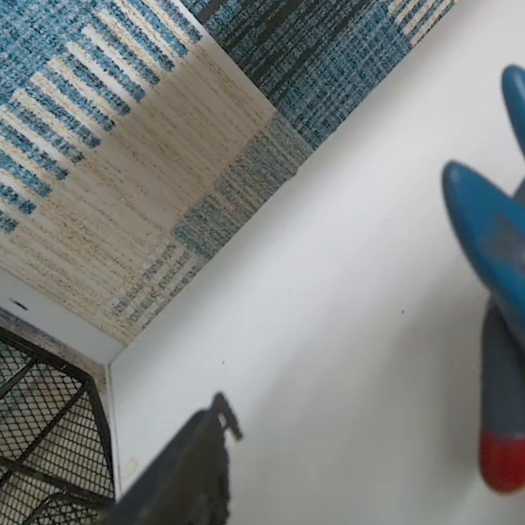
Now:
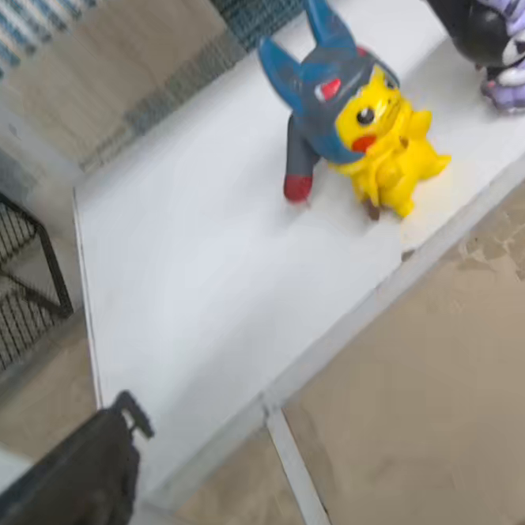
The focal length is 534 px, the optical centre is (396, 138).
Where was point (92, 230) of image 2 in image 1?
[132, 438]
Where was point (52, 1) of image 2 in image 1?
[81, 115]
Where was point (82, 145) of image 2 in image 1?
[130, 272]
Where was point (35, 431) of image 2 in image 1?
out of view
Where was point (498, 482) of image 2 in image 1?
out of view
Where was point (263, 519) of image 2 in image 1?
out of view
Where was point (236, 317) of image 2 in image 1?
out of view
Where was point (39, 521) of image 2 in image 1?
on the gripper
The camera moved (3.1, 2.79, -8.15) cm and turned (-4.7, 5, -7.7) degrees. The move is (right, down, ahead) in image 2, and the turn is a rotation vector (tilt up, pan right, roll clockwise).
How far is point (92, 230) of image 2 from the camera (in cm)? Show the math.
In image 1: (132, 438)
Lens distortion: small, but non-square pixels can throw off triangulation
Depth by eye ≈ 27.1 cm
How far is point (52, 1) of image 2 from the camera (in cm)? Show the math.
In image 1: (81, 115)
Lens distortion: small, but non-square pixels can throw off triangulation
Depth by eye ≈ 44.1 cm
